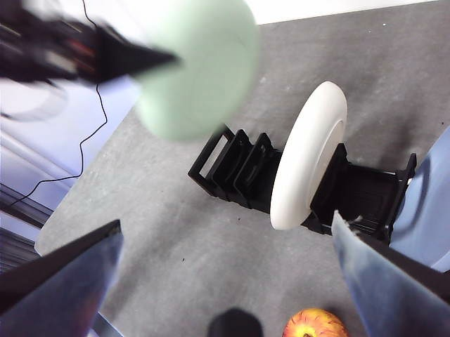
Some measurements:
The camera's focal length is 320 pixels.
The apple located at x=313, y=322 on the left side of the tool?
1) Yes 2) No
2

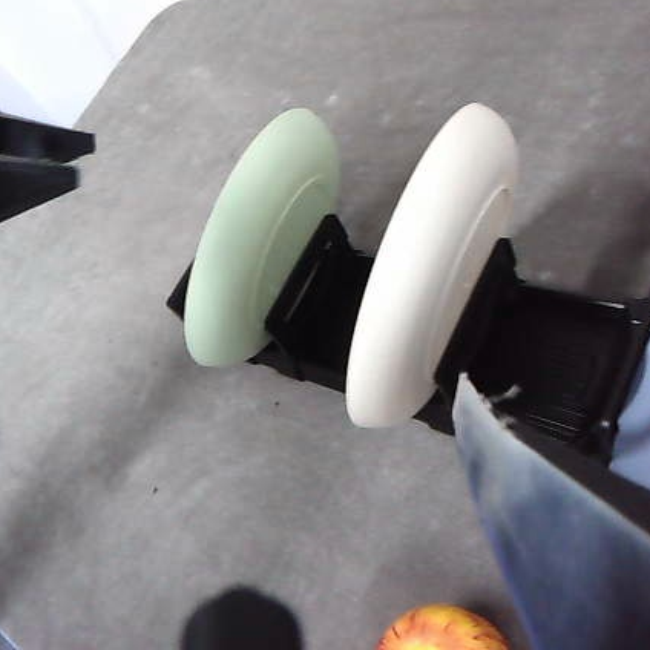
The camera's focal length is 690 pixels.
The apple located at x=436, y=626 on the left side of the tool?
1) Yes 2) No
2

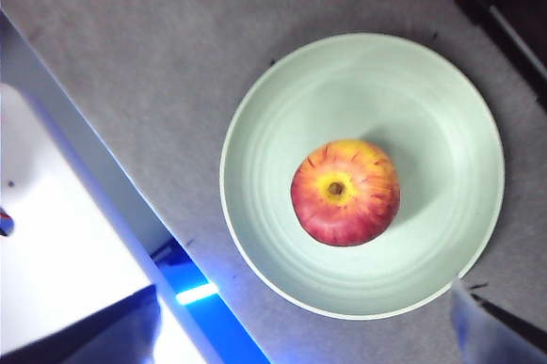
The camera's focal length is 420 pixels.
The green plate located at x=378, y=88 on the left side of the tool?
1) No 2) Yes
1

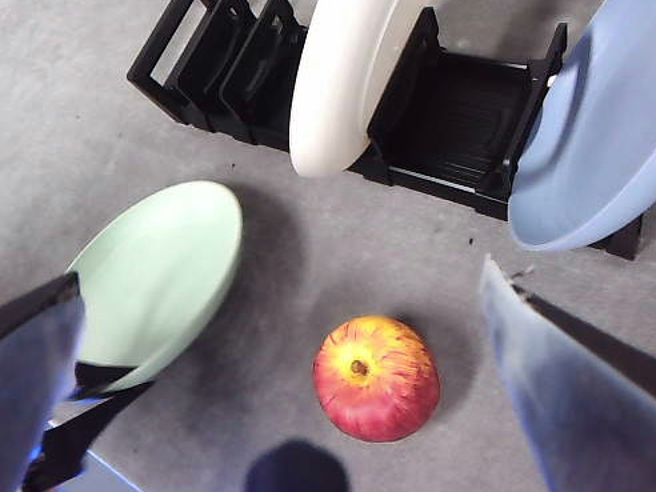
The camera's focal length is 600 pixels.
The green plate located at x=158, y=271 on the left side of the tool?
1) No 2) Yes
2

